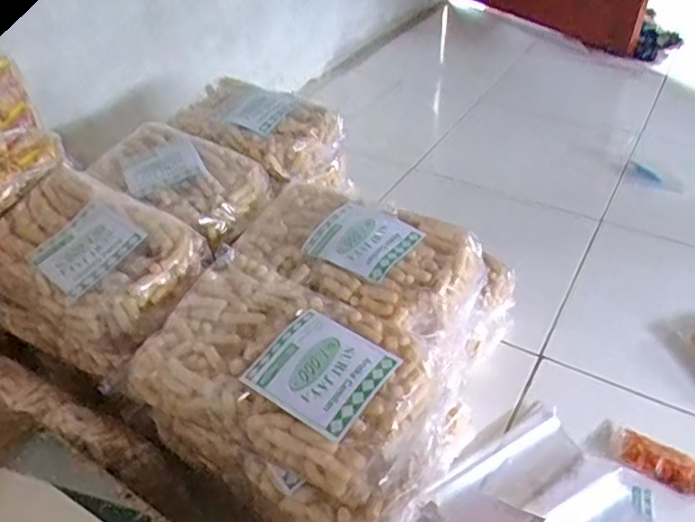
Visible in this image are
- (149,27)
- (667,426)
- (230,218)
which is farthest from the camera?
(149,27)

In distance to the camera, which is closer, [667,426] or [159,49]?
[667,426]

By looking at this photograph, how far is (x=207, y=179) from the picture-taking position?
28.43 inches

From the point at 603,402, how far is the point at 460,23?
5.998 ft

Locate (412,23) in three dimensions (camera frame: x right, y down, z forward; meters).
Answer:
(0.232, -0.856, 2.161)

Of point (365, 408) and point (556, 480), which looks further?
point (556, 480)

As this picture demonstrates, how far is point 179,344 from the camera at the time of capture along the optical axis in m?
0.540

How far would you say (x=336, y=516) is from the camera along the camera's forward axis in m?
0.479

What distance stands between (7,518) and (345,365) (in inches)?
12.00

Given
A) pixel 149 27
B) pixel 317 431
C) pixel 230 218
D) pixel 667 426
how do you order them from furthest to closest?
1. pixel 149 27
2. pixel 667 426
3. pixel 230 218
4. pixel 317 431

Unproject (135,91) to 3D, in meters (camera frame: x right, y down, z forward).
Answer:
(-0.404, -0.323, 1.146)

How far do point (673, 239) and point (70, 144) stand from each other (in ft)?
3.649

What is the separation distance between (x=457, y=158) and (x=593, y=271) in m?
0.379

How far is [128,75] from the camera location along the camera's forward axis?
1.118 meters

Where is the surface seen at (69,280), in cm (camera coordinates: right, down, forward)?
(-27.5, 1.9, 59.5)

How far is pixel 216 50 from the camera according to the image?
52.25 inches

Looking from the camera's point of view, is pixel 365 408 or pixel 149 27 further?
pixel 149 27

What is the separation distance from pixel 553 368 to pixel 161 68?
0.911 meters

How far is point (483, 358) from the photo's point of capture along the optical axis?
906 mm

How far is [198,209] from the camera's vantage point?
27.16 inches

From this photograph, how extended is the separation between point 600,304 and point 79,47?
1.137 m

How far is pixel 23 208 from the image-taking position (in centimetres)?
69.7

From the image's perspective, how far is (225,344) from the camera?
53.8 cm
